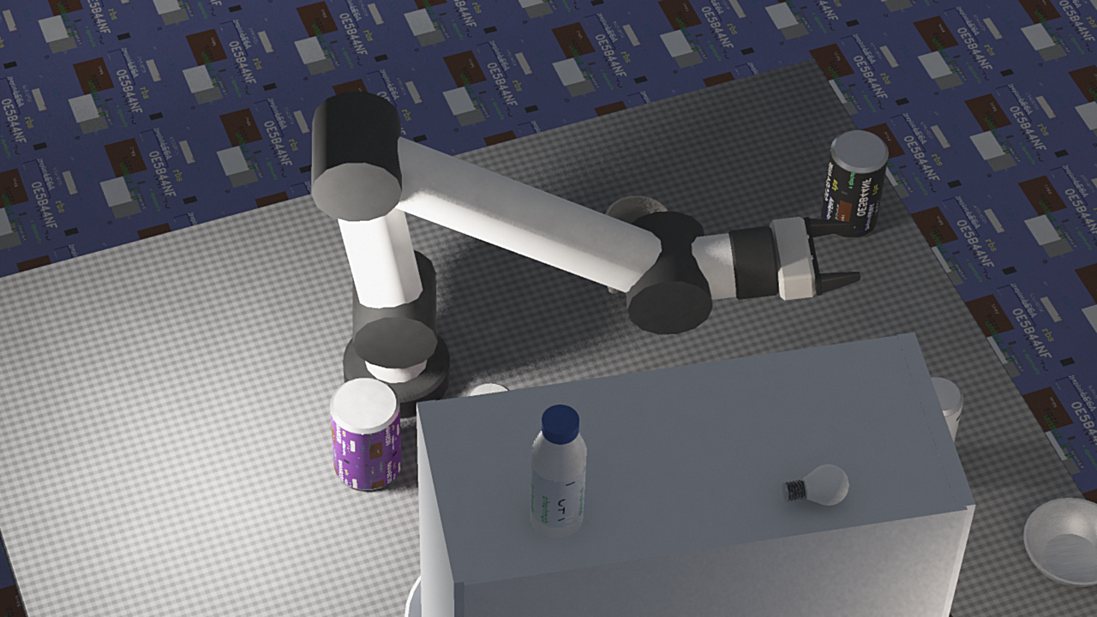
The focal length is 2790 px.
Prompt: Distance of the can at column 855, row 182 from the lens?
[A] 13.03 m
[B] 8.14 m
[C] 3.18 m
[D] 5.08 m
Response: C

Prompt: Could you estimate how far the bottle at column 558, row 474 is from the camera?
[A] 2.23 m
[B] 1.26 m
Response: A

Prompt: Which is closer to where the photo was taken from, the bulb at column 818, row 486 or pixel column 1094, row 489?
[A] the bulb at column 818, row 486
[B] pixel column 1094, row 489
Response: A

Prompt: Which lies at the greater depth: pixel column 731, row 512 or pixel column 758, row 262?
[A] pixel column 731, row 512
[B] pixel column 758, row 262
Response: B

